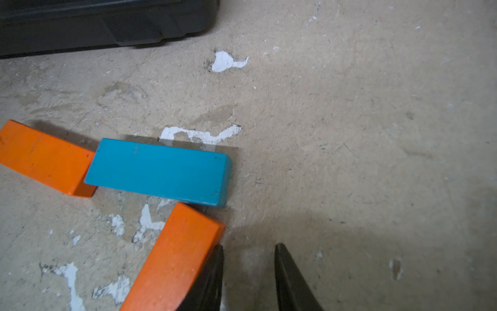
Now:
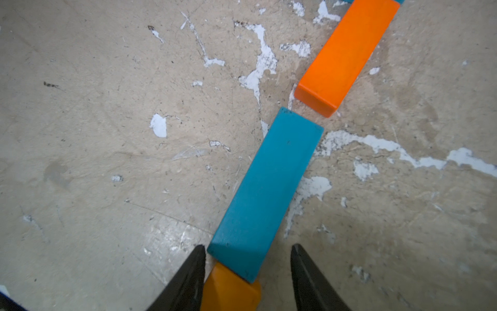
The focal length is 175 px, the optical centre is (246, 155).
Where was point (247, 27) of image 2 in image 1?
[57, 271]
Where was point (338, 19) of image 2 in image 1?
[164, 226]
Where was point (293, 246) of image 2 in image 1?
on the gripper
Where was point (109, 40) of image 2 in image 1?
out of view
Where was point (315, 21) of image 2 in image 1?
[137, 238]
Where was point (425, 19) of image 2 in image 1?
[264, 197]
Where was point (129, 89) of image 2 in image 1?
out of view
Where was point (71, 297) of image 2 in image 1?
out of view
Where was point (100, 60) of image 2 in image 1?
out of view
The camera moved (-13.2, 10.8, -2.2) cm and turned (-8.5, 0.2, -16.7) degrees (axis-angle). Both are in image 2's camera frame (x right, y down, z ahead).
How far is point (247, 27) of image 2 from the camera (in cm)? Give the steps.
Same point in image 1: (57, 271)
Lens distortion: small, but non-square pixels can throw off triangulation
Estimated depth ≈ 13.8 cm
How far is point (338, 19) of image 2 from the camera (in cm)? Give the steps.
Same point in image 1: (164, 226)
Lens distortion: small, but non-square pixels can throw off triangulation
Estimated depth ≈ 13.7 cm
